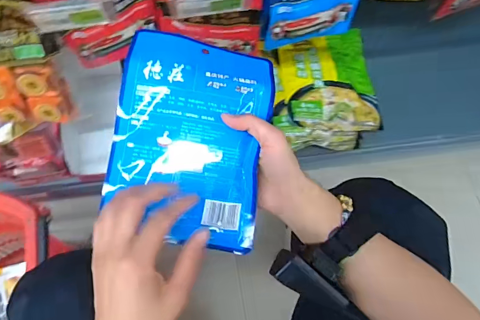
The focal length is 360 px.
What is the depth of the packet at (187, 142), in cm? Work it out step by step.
Edges: (207, 43), (173, 242)
Real size: about 20.9 cm
Apparent size = sqrt((207 - 173)^2 + (242 - 43)^2) = 202 px
Depth = focal length * real size / apparent size = 360 * 20.9 / 202 = 37.2 cm
